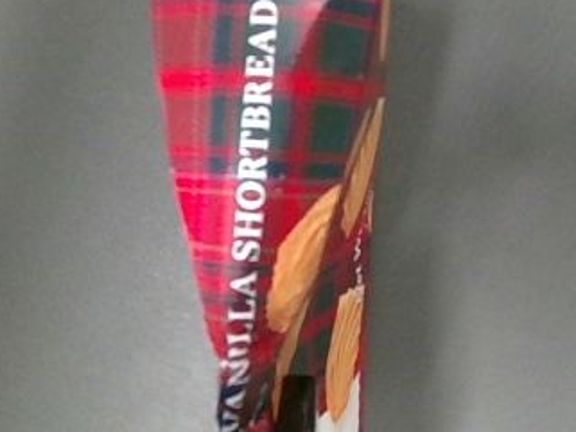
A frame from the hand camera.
### Range to the point at (209,398)?
291 mm

### Checking: how far is the point at (24,190) from the point at (11,319)?
54 mm

### The point at (183,45) is how far from the camera?
104 mm

### Depth check: which is nearer the camera, the point at (124,287) or the point at (356,160)?
the point at (356,160)

### How far into the scene is the point at (11,319), counting from the camera?
297 mm

### Distance of the point at (298,185) from the lens?
106 mm

### what is distance of the point at (24,190) to the camera
292 mm

